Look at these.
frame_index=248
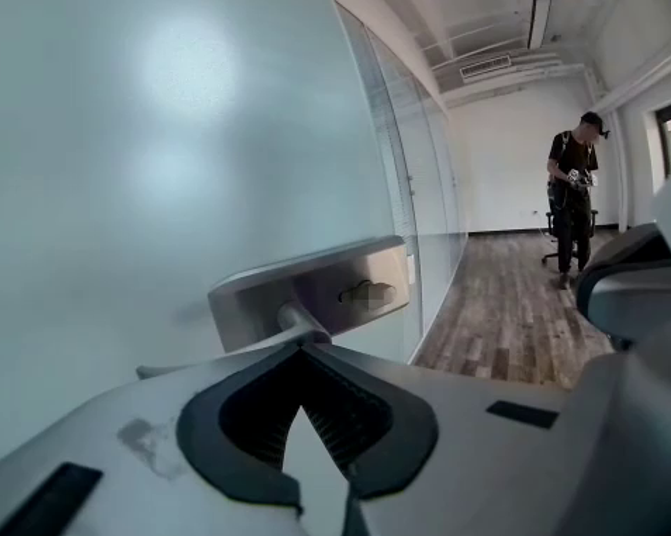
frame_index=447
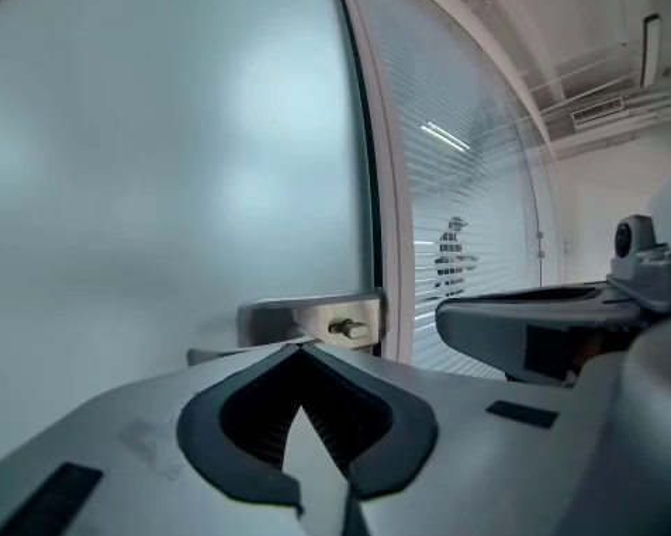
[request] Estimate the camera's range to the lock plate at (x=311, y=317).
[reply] 0.25 m
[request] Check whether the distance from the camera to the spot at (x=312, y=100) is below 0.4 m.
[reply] Yes
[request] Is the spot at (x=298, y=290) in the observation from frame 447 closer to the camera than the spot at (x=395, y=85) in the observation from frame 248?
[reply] Yes
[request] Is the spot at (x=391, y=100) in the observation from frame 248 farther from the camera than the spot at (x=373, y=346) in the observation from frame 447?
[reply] Yes
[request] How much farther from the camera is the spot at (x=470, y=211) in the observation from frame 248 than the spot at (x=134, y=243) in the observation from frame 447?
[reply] 3.99 m
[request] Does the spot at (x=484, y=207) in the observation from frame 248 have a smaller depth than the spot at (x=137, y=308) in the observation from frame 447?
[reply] No
